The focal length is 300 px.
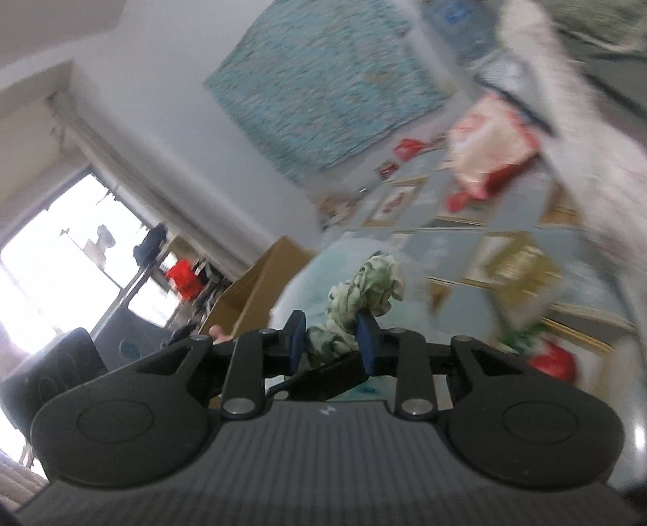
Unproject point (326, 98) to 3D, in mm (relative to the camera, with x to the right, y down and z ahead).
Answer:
(-13, -959, 1808)

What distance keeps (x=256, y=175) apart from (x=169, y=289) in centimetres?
145.9

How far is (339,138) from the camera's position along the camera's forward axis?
6.404 ft

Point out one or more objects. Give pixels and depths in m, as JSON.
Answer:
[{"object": "cloth", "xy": [368, 283], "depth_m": 0.143}, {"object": "cardboard box", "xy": [259, 291], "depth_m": 0.474}]

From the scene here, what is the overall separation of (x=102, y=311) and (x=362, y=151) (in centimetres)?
269.3

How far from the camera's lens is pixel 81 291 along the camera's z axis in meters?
2.158

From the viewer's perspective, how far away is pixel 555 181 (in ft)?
0.840

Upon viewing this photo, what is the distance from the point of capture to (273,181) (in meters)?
2.122

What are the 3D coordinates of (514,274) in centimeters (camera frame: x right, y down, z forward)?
(14.7, 2.2, 20.9)

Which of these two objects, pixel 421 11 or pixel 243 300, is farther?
pixel 421 11

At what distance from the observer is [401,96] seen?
1.678 m

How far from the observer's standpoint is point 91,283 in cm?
226.2

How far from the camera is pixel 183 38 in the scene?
1648 millimetres

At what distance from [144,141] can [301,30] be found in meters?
1.218

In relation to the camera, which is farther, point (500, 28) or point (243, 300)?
point (243, 300)

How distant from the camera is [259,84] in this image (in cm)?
184.3

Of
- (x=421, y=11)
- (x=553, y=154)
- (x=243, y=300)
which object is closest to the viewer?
(x=553, y=154)

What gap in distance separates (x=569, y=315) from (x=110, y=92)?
2481mm
